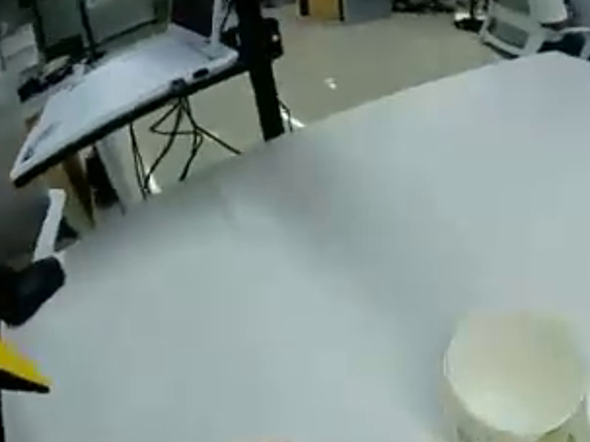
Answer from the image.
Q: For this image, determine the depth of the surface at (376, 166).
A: 0.481 metres
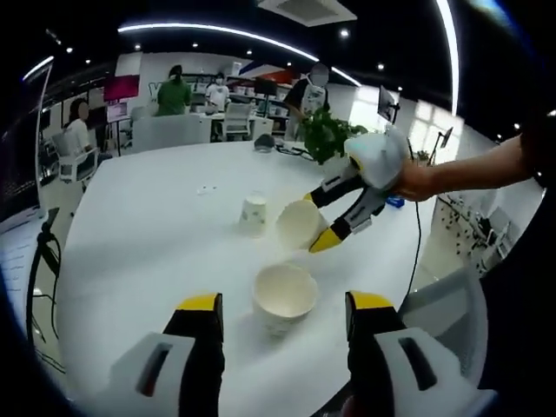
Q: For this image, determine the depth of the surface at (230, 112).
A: 2.683 metres
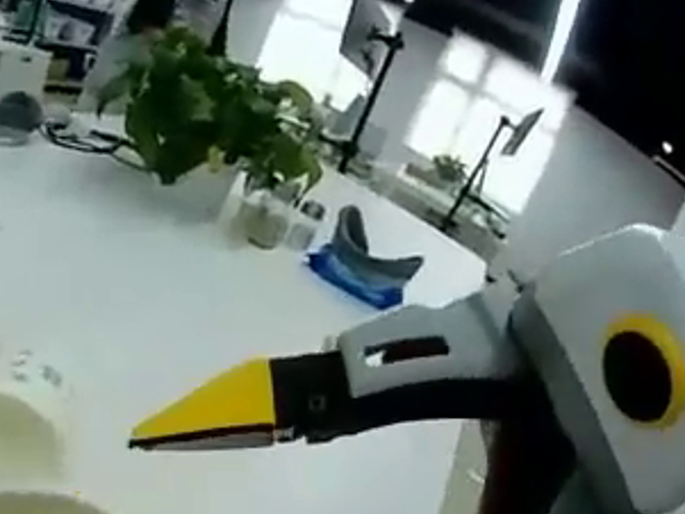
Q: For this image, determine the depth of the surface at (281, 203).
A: 0.843 metres
